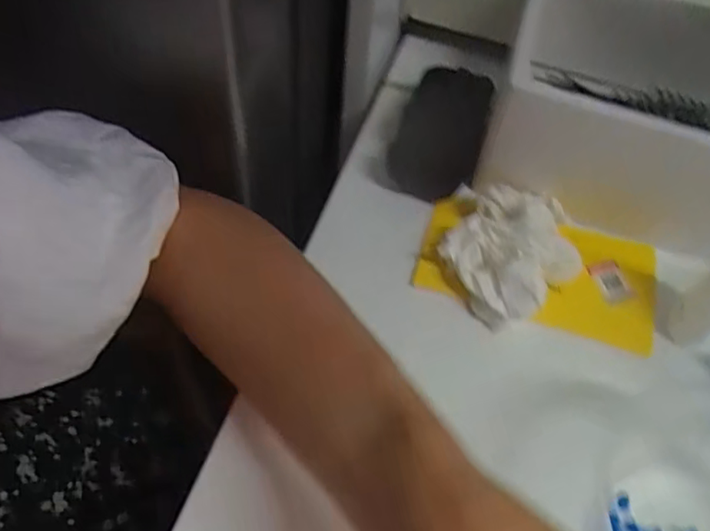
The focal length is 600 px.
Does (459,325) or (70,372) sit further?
(459,325)

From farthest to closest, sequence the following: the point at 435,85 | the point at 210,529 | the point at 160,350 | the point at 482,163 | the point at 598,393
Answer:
the point at 160,350 → the point at 435,85 → the point at 482,163 → the point at 598,393 → the point at 210,529

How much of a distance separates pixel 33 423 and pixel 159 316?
0.11m

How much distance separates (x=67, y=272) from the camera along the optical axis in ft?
0.85

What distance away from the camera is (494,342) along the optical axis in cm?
33.2

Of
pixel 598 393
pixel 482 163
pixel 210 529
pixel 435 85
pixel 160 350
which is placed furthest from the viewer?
pixel 160 350

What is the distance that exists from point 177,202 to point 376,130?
165 mm

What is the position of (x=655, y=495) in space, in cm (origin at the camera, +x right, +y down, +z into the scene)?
(14.0, 10.7, 28.2)

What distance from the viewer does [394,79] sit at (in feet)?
1.49

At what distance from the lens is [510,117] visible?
32.9 cm

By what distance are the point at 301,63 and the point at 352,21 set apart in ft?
0.17

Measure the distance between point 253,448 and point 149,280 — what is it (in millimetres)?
93

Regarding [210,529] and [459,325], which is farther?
[459,325]

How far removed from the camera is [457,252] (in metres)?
0.33

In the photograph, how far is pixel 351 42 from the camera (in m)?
0.37

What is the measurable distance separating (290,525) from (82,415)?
0.29 m

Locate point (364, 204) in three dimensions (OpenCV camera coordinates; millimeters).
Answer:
(6, -37, 371)

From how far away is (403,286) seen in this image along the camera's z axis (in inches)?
13.69

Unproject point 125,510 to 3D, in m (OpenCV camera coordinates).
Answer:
(-0.175, 0.187, 0.461)

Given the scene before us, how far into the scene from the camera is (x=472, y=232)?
337 millimetres

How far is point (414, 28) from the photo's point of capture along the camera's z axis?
17.76 inches

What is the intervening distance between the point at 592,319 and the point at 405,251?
113 millimetres
